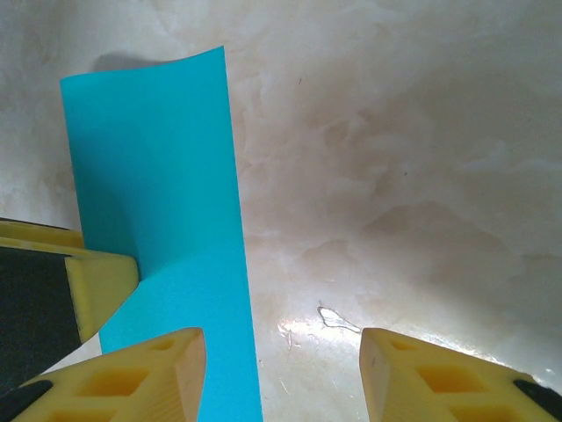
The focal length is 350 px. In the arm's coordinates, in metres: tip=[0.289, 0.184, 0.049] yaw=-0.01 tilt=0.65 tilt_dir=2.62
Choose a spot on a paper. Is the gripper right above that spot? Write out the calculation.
Paper: pixel (149, 127)
Going straight down, the gripper lands at: (341, 298)
Error right in the image ≈ -0.094 m
Error up in the image ≈ 0.065 m
Image right, in the arm's axes = (cos(yaw), sin(yaw)) = (cos(-0.01), sin(-0.01)) = (1.000, -0.010)
Image up, in the arm's axes = (-sin(yaw), cos(yaw)) = (0.010, 1.000)
Move = error right * image right + error up * image up = -0.094 * (1.000, -0.010) + 0.065 * (0.010, 1.000) = (-0.093, 0.066) m
Goal = tip + move = (0.289, 0.184) + (-0.093, 0.066) = (0.196, 0.250) m
Distance to move = sqrt((-0.093)^2 + 0.066^2) = 0.114 m
Lined up (within 0.02 m)? 0.114 >= 0.02, so no
